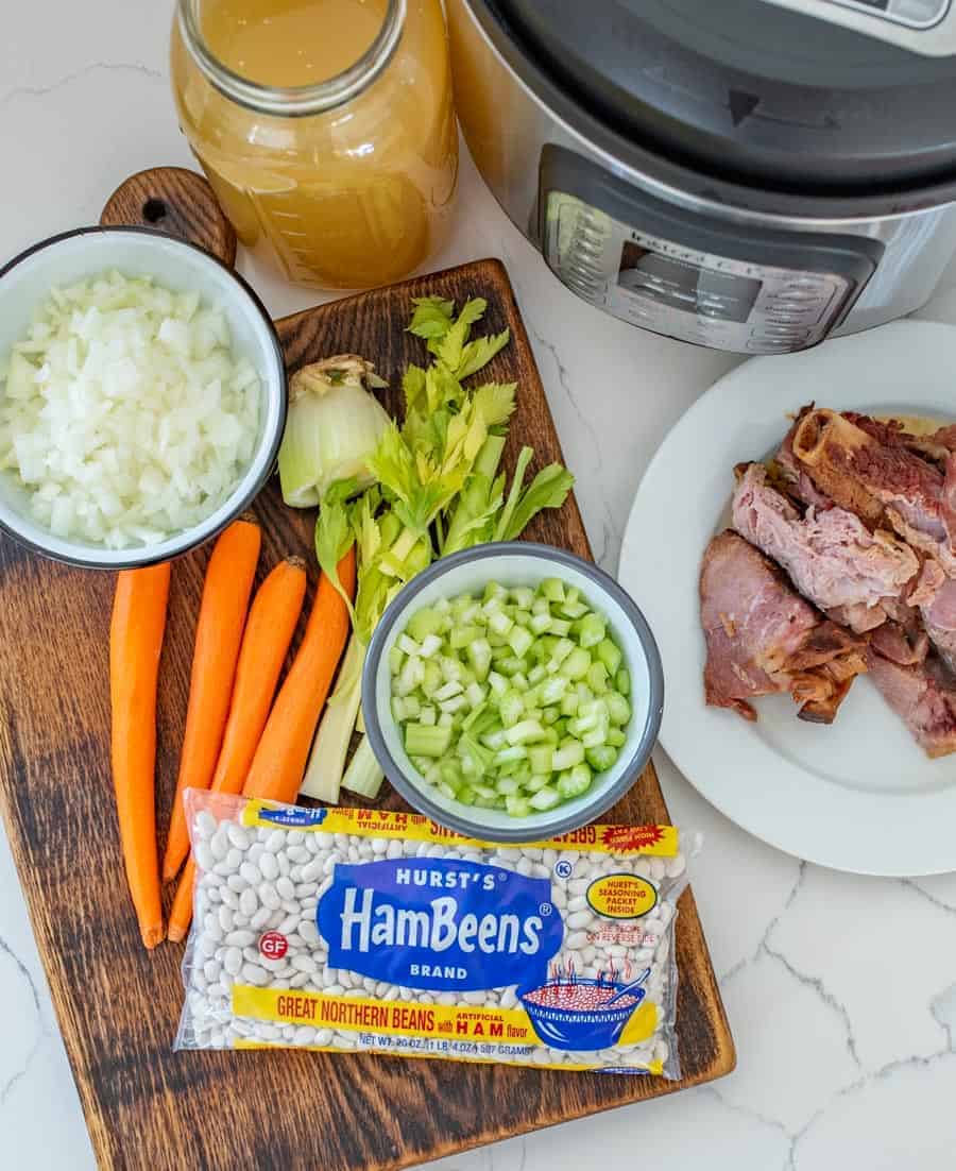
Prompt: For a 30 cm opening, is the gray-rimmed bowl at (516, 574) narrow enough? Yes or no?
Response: Yes.

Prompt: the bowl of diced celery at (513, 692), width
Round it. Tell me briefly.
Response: Something like 13 cm.

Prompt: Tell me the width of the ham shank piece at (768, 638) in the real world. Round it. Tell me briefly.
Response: Approximately 6 cm.

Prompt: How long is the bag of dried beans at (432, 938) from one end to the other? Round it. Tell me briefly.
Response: Probably 21 cm.

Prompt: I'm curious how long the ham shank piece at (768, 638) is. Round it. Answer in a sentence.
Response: I'd say 9 cm.

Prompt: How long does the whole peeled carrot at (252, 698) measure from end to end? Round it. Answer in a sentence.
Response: I'd guess 18 cm.

